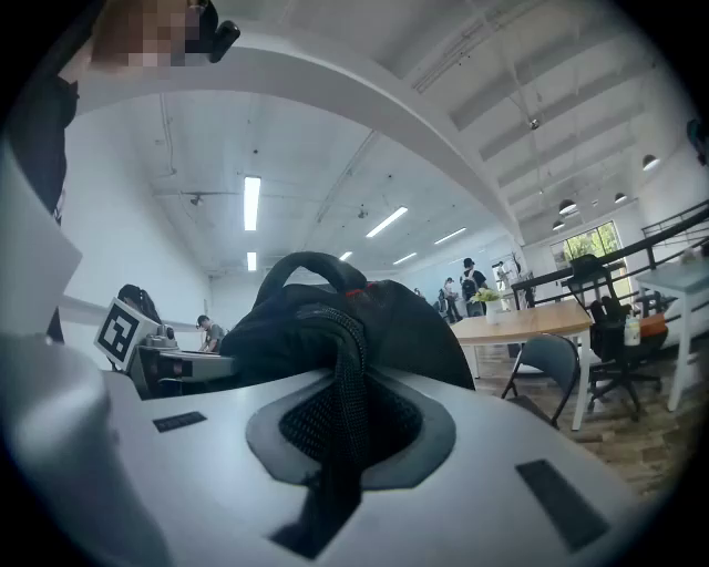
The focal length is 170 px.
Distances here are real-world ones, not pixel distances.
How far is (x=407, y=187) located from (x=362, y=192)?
43.46 inches

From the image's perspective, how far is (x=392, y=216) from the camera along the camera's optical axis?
3.223 meters

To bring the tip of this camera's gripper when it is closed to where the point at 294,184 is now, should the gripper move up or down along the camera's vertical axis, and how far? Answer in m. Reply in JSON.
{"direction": "up", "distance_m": 1.804}

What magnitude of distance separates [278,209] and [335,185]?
1.283 m

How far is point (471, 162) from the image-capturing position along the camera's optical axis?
2.842 meters

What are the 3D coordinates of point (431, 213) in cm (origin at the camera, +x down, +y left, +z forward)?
(-233.6, -252.2, 499.5)

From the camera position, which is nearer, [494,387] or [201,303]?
[494,387]

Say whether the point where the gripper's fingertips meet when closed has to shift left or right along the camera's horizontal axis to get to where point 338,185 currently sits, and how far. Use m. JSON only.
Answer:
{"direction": "left", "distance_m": 0.288}

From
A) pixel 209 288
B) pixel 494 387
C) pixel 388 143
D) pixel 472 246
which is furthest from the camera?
pixel 472 246

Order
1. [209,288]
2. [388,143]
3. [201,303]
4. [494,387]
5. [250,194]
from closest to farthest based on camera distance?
1. [494,387]
2. [250,194]
3. [388,143]
4. [201,303]
5. [209,288]

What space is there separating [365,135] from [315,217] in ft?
7.051

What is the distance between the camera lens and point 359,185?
3.255 m

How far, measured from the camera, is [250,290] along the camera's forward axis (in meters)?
5.035

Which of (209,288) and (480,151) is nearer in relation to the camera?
(480,151)

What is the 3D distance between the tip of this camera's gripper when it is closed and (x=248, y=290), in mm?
6018

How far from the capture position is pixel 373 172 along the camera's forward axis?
2.956 m

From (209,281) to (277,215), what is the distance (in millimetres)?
3607

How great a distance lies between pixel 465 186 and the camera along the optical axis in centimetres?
149.6

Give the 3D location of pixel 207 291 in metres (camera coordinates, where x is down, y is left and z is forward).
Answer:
(0.237, 4.550, 4.220)

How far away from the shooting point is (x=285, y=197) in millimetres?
2734

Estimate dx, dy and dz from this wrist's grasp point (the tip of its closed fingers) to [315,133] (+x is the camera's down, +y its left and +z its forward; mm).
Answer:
(-2088, 526, 1675)

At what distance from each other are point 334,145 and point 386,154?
1.052 meters

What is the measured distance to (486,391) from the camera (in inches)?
52.43

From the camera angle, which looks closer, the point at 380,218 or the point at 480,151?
the point at 480,151

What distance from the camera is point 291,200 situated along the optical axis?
3.004 meters

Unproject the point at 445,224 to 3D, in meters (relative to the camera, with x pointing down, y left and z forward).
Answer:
(-2.312, -3.512, 5.805)

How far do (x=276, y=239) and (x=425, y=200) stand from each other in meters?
4.266
